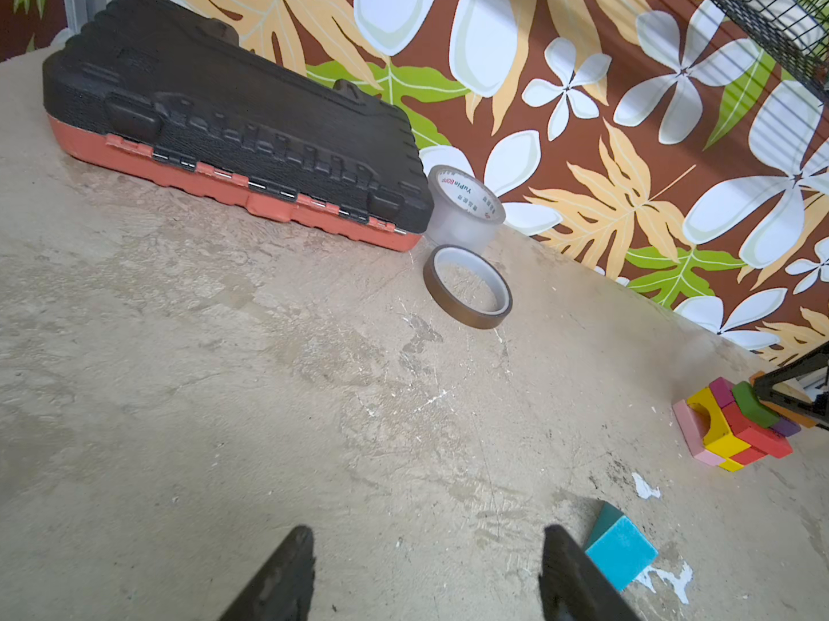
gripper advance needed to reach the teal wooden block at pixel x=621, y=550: 10 cm
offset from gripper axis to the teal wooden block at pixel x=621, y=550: right by 13 cm and down by 14 cm
